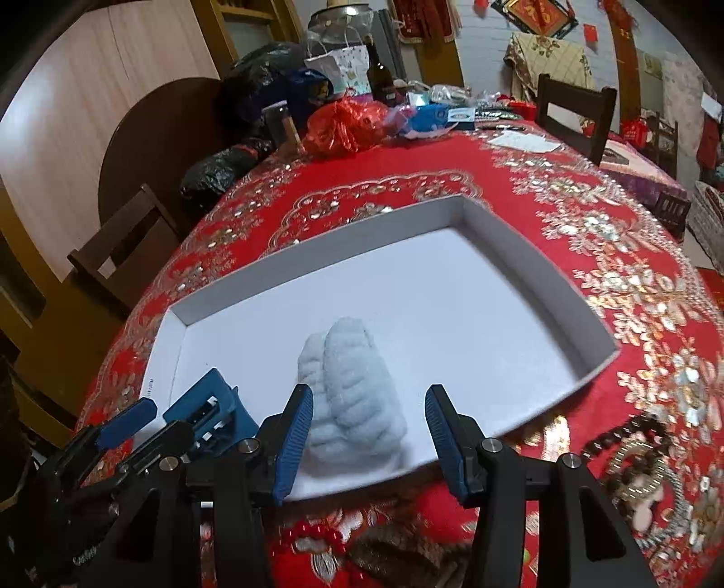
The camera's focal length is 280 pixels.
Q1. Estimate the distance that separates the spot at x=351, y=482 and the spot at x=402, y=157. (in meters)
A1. 0.520 m

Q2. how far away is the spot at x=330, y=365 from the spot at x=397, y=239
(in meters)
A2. 0.172 m

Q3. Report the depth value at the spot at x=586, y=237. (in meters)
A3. 0.217 m

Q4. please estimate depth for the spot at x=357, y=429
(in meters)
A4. 0.125 m

